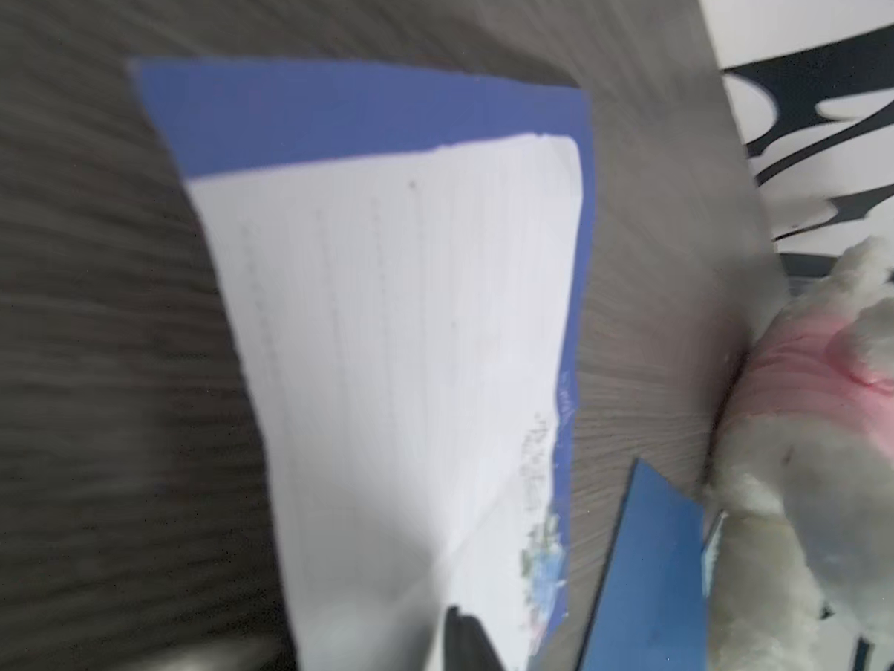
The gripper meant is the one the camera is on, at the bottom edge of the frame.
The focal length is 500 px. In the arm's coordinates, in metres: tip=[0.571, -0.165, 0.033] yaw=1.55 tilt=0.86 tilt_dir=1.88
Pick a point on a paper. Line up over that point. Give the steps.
Paper: at (387, 190)
Where the gripper would land: (393, 645)
Error right in the picture: about -0.005 m
Error up in the picture: about 0.078 m
Picture right, in the arm's axes = (cos(yaw), sin(yaw)) = (cos(1.55), sin(1.55)) = (0.021, 1.000)
Picture up, in the arm's axes = (-sin(yaw), cos(yaw)) = (-1.000, 0.021)
Move = error right * picture right + error up * picture up = -0.005 * (0.021, 1.000) + 0.078 * (-1.000, 0.021) = (-0.078, -0.003) m
Goal = tip + move = (0.571, -0.165) + (-0.078, -0.003) = (0.493, -0.168) m
Distance to move = sqrt((-0.078)^2 + (-0.003)^2) = 0.078 m
Lined up already (within 0.02 m)? 0.078 >= 0.02, so no
